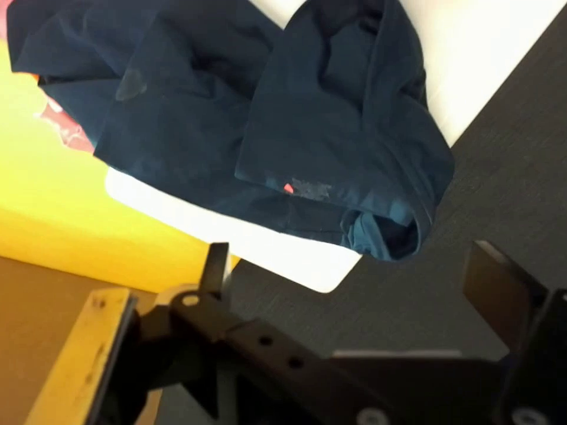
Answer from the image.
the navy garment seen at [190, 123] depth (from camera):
36.0 centimetres
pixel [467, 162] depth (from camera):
140.3 centimetres
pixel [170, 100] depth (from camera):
35.2 centimetres
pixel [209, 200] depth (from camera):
39.2 centimetres
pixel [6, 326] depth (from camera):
55.6 centimetres
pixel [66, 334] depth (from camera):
57.5 centimetres
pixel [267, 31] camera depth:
35.4 centimetres
